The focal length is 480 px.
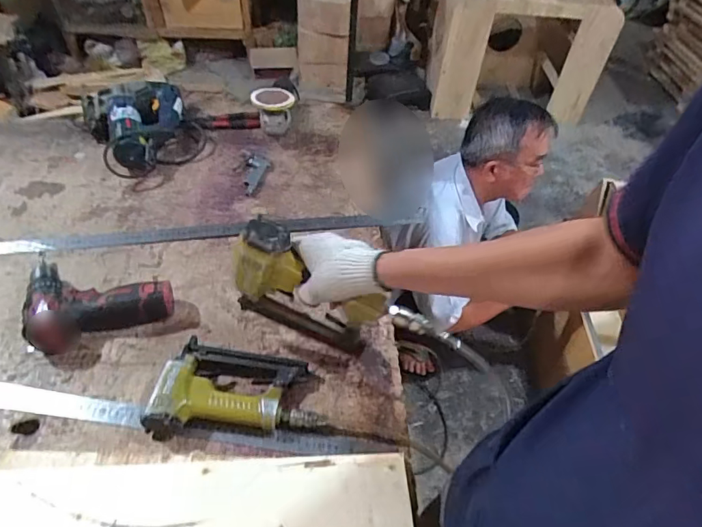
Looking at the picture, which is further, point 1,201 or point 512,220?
point 512,220

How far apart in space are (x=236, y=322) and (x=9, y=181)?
0.579m

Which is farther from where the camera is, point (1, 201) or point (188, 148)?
point (188, 148)

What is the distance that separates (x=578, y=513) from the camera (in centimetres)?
31.8

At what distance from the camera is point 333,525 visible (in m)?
0.550

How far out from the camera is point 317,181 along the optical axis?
991 millimetres

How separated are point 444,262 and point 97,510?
0.478 m

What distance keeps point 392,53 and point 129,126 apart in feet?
6.079

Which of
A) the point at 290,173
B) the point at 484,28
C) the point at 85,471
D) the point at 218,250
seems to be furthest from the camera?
the point at 484,28

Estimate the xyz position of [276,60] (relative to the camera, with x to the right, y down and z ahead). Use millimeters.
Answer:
(-393, -1078, 2564)

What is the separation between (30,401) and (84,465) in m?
0.151

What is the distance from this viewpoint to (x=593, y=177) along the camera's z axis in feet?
6.932

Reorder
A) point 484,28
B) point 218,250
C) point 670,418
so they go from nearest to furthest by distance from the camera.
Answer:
1. point 670,418
2. point 218,250
3. point 484,28

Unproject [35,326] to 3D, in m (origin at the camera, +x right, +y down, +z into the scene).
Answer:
(-0.449, 0.090, 0.688)

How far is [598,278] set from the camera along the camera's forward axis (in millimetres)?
466

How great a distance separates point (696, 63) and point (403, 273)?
7.691 feet

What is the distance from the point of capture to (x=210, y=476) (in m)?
0.574

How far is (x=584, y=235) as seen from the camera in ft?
1.531

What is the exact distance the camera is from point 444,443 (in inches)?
55.31

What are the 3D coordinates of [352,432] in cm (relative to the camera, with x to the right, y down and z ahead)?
(0.1, 22.7, 65.0)

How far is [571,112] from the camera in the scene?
2197 mm

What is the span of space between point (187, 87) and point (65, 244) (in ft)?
5.425

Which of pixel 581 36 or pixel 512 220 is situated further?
pixel 581 36
